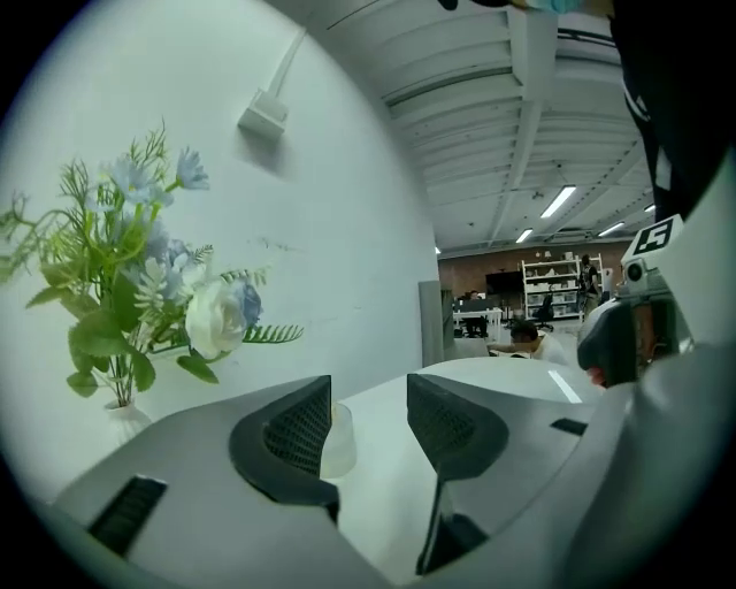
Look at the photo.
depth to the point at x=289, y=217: 12 inches
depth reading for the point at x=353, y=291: 19 inches
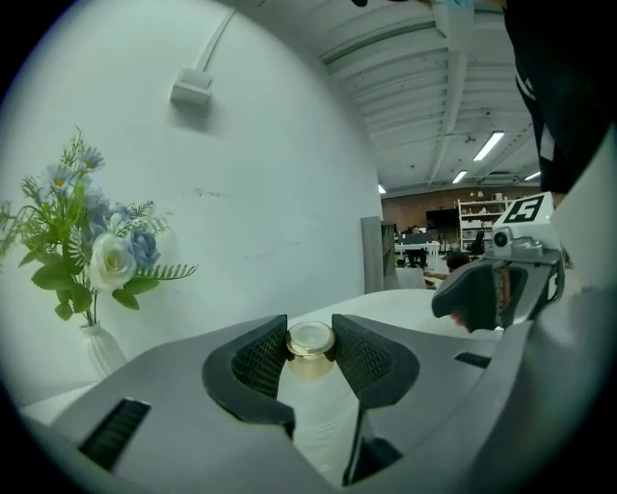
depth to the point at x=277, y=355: 3 inches
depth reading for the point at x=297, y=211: 19 inches
